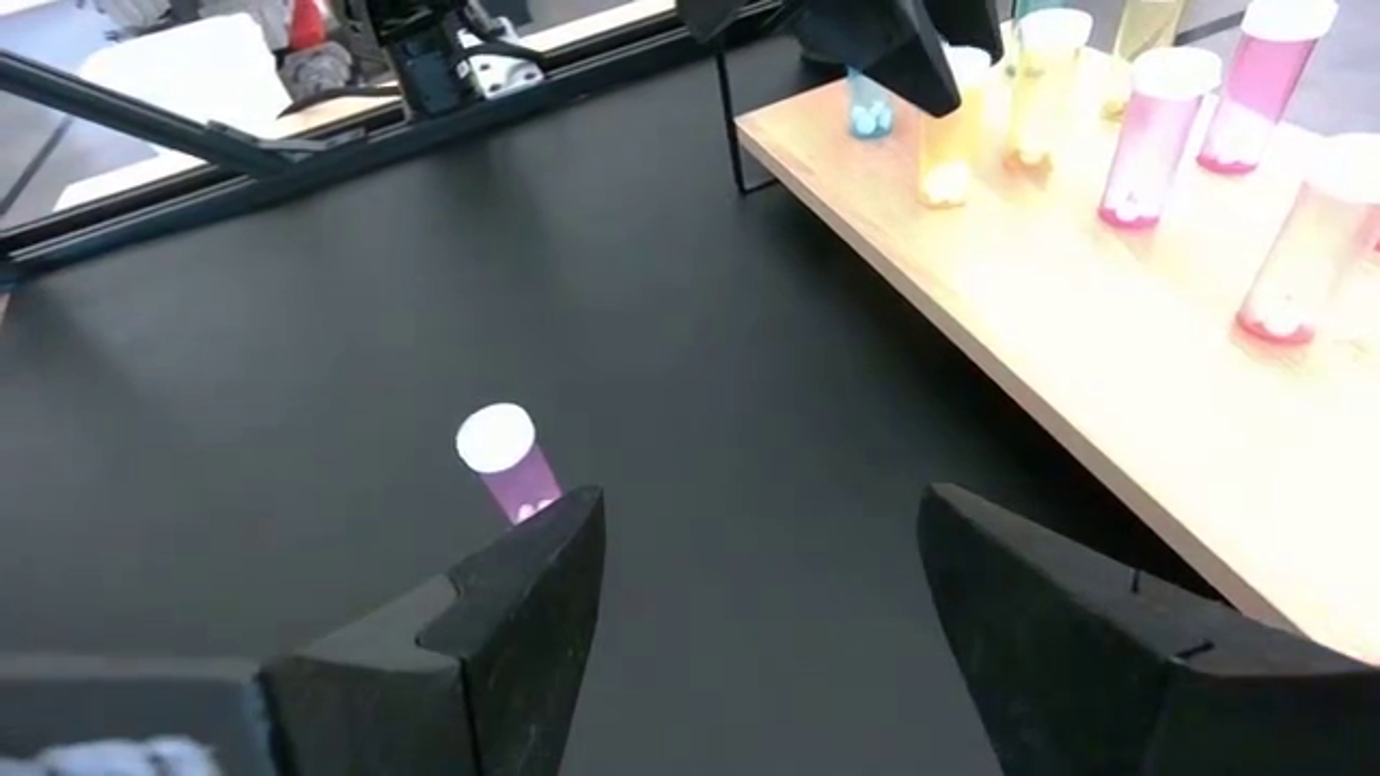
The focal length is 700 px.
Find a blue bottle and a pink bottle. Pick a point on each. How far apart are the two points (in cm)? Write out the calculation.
Blue bottle: at (878, 119), depth ≈ 35.6 cm
Pink bottle: at (1176, 74), depth ≈ 24.5 cm
Offset across the image ≈ 8.1 cm
Depth offset = 35.6 - 24.5 = 11.1 cm
Straight-line distance = √(offset across the image² + depth offset²) = √(8.1² + 11.1²) = 13.7 cm
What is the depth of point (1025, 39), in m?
0.290
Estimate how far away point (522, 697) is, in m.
0.070
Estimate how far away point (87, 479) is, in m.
0.355
